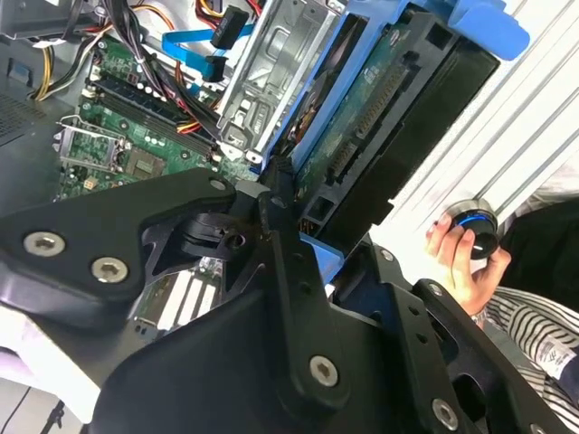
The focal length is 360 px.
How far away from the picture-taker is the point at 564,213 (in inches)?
26.00

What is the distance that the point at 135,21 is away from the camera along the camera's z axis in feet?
0.985

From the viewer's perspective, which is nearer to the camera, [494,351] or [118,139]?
[494,351]

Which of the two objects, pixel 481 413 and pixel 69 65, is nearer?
pixel 481 413

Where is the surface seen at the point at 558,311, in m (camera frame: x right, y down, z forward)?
(0.483, 0.172, 0.633)

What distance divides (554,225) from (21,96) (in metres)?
0.855

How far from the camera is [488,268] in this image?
46.8 cm

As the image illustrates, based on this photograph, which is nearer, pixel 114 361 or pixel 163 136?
pixel 114 361

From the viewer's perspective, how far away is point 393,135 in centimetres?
9.8

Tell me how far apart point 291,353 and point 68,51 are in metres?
0.441

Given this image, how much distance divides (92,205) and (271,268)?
42 mm

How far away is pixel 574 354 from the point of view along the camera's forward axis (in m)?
0.573

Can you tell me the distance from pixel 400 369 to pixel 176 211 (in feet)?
0.209

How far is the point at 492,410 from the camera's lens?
3.30 inches

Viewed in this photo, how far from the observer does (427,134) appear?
9.6cm

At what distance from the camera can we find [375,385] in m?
0.073

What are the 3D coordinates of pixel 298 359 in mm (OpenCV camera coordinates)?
(2, 25, 62)
